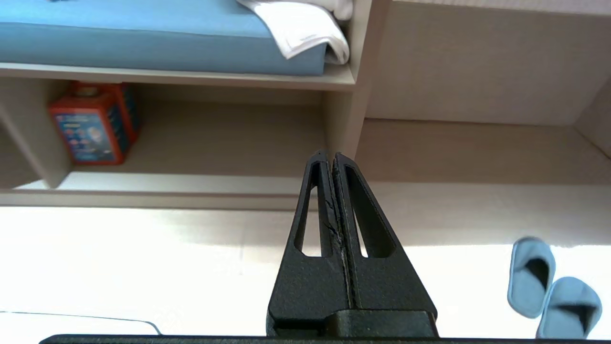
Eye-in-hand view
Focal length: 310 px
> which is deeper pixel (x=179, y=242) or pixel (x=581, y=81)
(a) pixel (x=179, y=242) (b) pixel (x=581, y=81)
b
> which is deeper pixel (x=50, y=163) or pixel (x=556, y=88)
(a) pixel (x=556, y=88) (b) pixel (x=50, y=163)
a
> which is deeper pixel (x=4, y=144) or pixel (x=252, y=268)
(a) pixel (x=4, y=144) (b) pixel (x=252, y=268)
a
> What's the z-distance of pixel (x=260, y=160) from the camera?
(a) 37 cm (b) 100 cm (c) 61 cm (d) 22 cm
b
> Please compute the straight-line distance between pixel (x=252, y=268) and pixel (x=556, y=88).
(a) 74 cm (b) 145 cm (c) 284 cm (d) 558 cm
b
